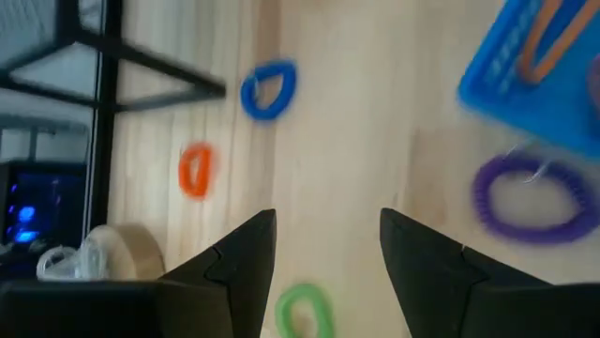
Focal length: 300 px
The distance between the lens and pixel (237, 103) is 28.2 cm.
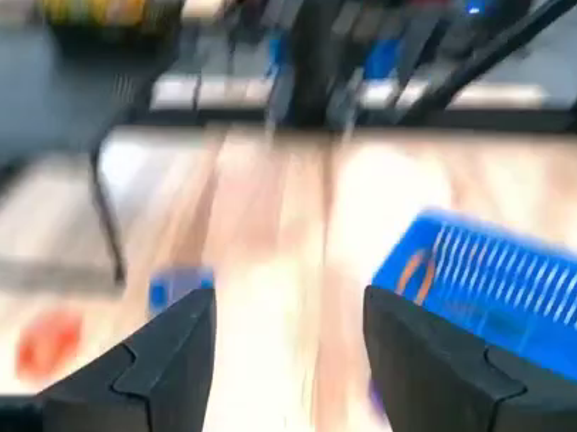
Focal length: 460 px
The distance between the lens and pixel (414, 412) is 8.1 cm.
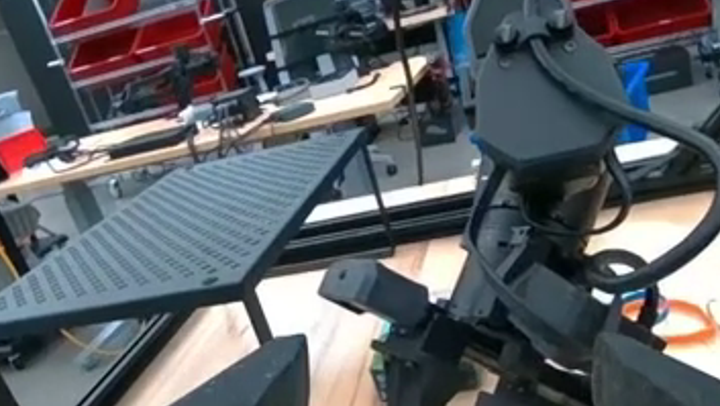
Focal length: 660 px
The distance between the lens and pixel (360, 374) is 50.0 cm.
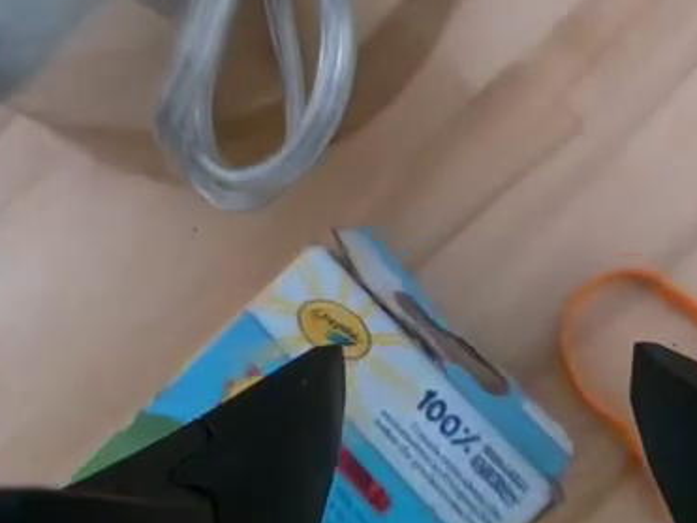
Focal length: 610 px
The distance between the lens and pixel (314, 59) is 13.2 cm.
